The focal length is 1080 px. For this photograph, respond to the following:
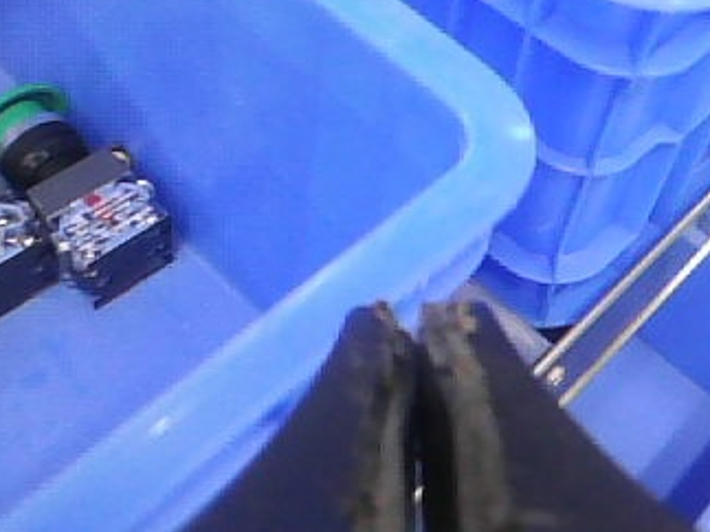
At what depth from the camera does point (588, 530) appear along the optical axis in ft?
0.24

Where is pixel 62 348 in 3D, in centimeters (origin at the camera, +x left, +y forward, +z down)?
(9.8, 37.7, 2.7)

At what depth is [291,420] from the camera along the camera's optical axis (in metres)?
0.09

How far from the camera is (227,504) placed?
0.08m

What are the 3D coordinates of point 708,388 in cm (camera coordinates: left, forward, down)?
(-32.9, 101.4, 11.2)

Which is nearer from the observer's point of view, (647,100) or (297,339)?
(297,339)

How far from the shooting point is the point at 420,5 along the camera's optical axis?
12.81 inches

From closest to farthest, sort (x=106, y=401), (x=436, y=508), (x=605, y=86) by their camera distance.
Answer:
1. (x=436, y=508)
2. (x=605, y=86)
3. (x=106, y=401)

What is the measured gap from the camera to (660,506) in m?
0.08

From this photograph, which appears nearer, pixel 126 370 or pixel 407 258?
pixel 407 258

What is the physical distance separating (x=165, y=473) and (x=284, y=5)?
0.414ft

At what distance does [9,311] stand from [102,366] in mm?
38

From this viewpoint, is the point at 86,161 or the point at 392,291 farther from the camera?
the point at 86,161

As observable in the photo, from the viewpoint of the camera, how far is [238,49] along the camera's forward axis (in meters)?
0.30

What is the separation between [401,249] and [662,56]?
0.376 feet

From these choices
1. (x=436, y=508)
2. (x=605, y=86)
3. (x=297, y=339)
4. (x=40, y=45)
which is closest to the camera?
(x=436, y=508)

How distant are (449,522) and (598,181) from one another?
0.26m

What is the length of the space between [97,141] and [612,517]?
1.169ft

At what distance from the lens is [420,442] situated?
0.366 feet

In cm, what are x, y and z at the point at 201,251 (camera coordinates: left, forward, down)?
(5.5, 39.8, -0.5)

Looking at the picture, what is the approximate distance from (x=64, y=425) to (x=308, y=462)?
29.3 cm

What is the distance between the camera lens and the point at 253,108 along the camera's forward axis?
12.17 inches

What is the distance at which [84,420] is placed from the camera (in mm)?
364
